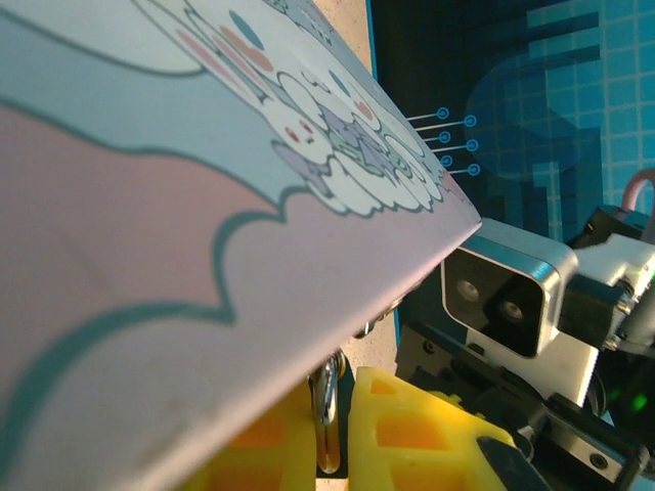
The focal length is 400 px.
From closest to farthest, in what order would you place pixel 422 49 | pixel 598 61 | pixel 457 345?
pixel 457 345
pixel 598 61
pixel 422 49

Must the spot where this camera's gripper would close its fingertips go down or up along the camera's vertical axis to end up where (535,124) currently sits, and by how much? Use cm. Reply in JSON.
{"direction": "up", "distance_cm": 20.8}

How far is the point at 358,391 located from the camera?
0.254 ft

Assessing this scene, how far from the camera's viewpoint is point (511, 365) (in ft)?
0.554

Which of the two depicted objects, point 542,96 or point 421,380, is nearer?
point 421,380

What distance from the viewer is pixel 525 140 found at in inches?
22.66

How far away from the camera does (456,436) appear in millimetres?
62

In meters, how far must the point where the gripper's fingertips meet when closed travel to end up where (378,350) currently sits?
0.438

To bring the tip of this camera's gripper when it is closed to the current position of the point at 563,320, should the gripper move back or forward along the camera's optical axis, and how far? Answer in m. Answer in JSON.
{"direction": "forward", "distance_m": 0.045}

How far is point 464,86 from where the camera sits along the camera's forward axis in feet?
1.964

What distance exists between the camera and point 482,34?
0.582m

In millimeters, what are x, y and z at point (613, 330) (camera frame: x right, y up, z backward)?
(95, -29, -131)

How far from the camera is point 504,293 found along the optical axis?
0.470ft

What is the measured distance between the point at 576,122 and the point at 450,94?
7.03 inches

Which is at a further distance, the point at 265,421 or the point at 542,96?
the point at 542,96

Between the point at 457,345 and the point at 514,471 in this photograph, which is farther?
the point at 457,345

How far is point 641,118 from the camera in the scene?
0.521 m

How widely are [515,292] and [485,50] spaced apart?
22.12 inches

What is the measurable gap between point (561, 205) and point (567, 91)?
0.158 m

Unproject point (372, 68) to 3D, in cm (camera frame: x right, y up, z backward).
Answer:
(6.6, 26.3, -59.0)

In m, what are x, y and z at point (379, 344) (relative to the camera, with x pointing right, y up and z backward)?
(0.068, -0.130, -0.521)

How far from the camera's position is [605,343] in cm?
13.2

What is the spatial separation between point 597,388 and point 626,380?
0.024 m

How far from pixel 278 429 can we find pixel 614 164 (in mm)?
632

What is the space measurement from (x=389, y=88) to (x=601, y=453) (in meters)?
0.595

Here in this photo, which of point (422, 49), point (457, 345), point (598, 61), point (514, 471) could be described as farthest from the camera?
point (422, 49)

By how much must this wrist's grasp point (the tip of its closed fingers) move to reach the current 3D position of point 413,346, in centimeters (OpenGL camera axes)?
(4.0, -1.4, -9.8)
